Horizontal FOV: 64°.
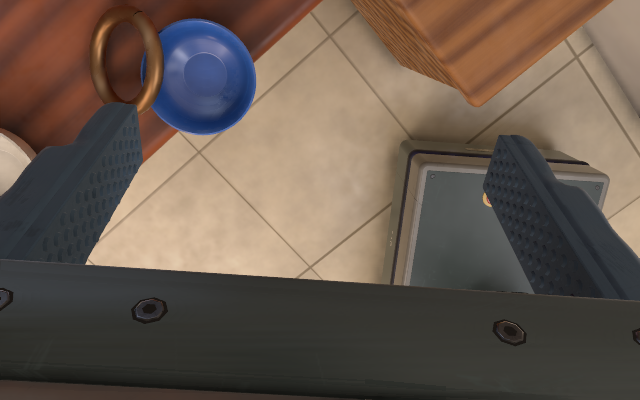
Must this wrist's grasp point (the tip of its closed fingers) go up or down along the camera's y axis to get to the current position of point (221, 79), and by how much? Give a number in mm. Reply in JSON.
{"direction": "up", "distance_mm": 108}

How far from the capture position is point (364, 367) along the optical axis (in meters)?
0.066

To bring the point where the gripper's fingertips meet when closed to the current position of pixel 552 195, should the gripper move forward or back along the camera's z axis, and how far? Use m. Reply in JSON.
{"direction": "back", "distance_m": 0.032}

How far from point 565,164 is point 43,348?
1.311 meters

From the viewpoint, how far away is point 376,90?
4.349 ft

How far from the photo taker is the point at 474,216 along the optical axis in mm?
1172

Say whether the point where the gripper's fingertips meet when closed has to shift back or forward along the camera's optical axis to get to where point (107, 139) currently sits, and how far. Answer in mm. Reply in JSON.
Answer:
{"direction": "back", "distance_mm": 28}

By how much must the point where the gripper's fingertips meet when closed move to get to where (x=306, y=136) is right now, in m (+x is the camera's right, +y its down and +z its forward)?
(-0.035, -0.151, 1.194)

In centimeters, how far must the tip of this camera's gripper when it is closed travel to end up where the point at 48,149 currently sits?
7.6

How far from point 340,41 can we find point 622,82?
0.733 meters

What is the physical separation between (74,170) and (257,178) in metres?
1.273

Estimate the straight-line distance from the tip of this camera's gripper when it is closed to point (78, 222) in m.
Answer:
0.074

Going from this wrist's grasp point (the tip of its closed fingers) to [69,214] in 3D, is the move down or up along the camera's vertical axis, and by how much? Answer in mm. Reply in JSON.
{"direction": "down", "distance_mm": 20}

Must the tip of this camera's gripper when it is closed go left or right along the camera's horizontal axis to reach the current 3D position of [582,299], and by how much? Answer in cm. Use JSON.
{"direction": "right", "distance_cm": 4.2}

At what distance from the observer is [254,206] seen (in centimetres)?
141.4

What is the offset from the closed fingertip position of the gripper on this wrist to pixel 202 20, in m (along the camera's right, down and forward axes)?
(-0.108, -0.150, 0.315)

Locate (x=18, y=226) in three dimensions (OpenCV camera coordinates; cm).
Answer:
(-5.9, 0.5, 10.1)

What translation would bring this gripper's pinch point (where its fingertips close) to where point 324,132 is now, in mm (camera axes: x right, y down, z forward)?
(12, -161, 1192)

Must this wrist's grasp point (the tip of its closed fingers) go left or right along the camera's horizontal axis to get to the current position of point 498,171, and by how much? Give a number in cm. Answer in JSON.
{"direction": "right", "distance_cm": 5.5}

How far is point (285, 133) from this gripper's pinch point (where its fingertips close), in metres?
1.202
